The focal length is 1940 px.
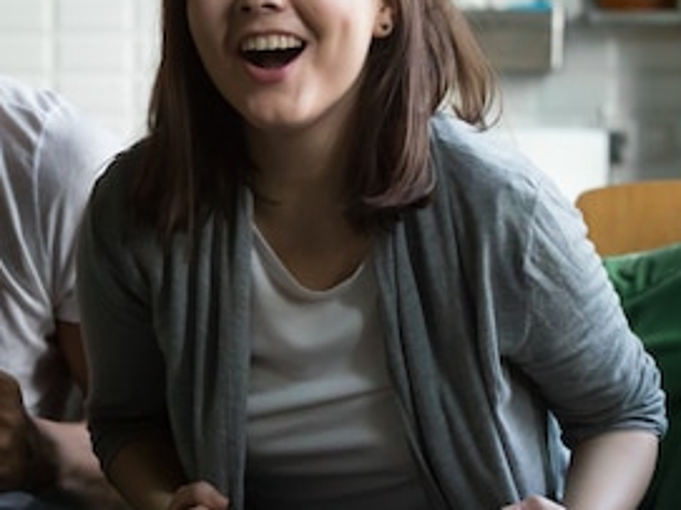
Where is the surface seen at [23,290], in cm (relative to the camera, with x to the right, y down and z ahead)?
(-31, 3, 186)

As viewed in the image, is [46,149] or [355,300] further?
[46,149]

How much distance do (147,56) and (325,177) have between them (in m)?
3.52

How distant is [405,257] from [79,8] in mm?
3685

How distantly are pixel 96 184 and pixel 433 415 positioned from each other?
360mm

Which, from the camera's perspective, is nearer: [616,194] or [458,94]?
[458,94]

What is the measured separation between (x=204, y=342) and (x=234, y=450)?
3.6 inches

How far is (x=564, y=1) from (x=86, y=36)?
4.15ft

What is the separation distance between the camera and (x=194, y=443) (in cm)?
158

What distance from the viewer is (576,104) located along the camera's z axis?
5.16 metres

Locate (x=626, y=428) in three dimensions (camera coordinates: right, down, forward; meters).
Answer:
(0.23, 0.14, 1.58)

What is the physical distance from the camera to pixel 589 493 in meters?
1.52

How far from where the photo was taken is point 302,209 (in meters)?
1.64

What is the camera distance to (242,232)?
1.59m

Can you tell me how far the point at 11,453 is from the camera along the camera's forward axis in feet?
5.51

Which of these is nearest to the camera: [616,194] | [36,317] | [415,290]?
[415,290]

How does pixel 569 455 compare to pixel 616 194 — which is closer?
pixel 569 455

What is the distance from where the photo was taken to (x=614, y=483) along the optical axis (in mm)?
1533

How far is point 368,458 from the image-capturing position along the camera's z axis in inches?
61.8

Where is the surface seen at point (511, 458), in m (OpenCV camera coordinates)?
(0.13, 0.16, 1.56)

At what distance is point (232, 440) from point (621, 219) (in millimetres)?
1663

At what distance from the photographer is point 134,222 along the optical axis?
1.62 m

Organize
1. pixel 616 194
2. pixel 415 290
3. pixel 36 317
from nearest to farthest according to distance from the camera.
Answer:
pixel 415 290, pixel 36 317, pixel 616 194
